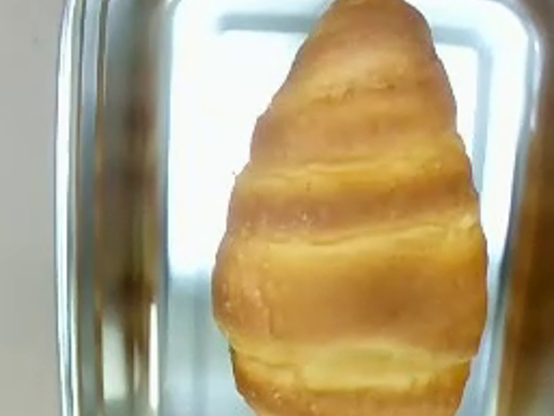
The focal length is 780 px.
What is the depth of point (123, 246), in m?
0.200
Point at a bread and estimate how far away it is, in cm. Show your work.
Position in the image: (350, 272)
Edges: (230, 212), (486, 297)
Size in the image = √((486 − 230)² + (297 − 212)²) = 270 px
True size ≈ 6.4 cm
Distance = focal length × true size ÷ size in the image = 780 × 6.4 ÷ 270 = 18.5 cm
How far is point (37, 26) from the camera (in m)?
0.204
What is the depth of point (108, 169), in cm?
18.4
